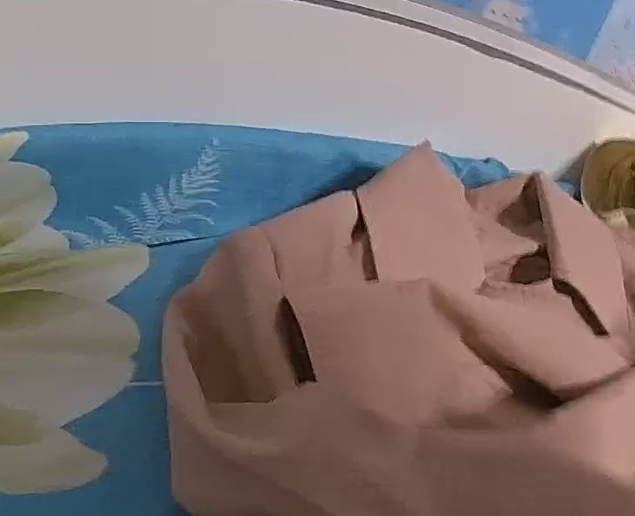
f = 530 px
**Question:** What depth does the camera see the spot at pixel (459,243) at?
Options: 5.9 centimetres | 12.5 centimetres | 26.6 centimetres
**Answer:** 26.6 centimetres

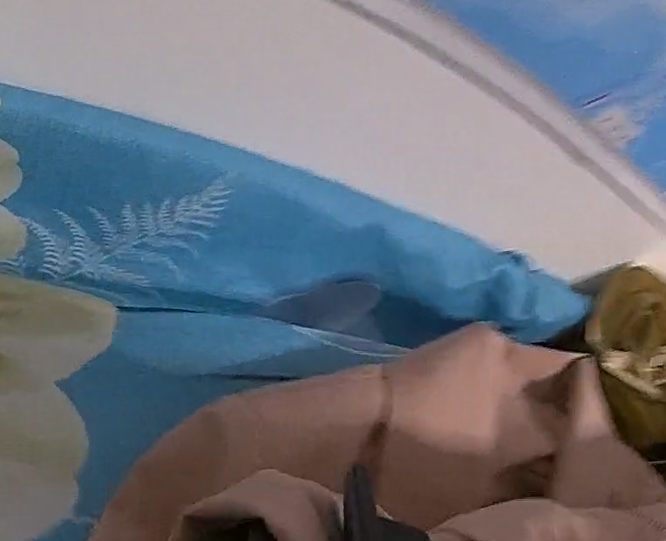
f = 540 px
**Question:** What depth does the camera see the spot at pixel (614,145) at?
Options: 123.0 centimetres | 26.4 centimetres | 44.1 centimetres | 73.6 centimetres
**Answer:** 26.4 centimetres

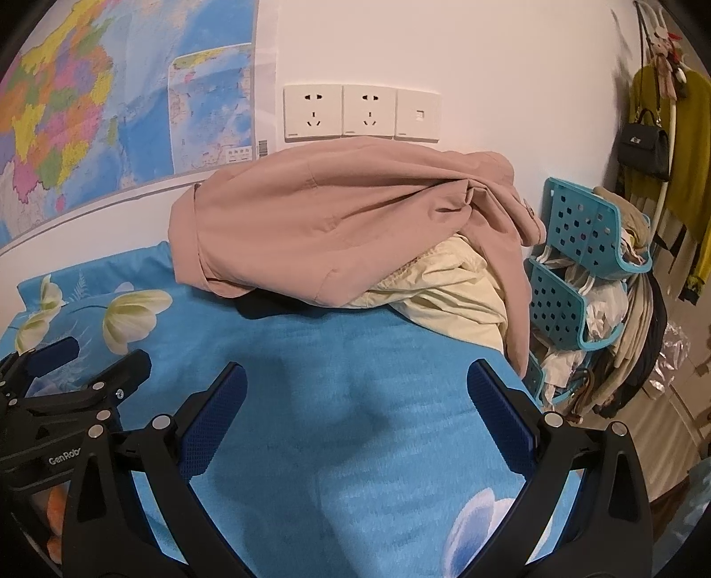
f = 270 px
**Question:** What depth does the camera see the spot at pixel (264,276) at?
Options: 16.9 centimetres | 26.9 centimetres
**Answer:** 26.9 centimetres

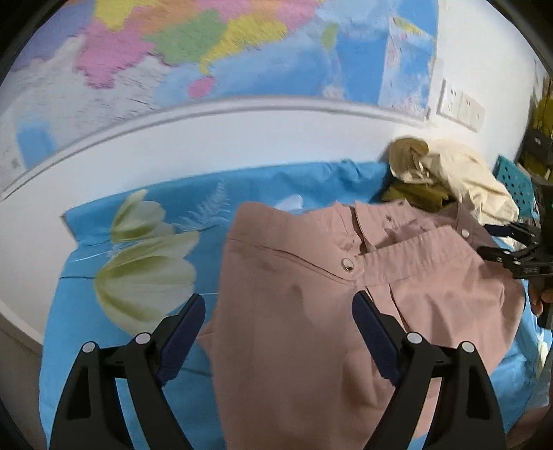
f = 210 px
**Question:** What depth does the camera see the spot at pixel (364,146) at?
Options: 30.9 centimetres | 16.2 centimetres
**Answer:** 30.9 centimetres

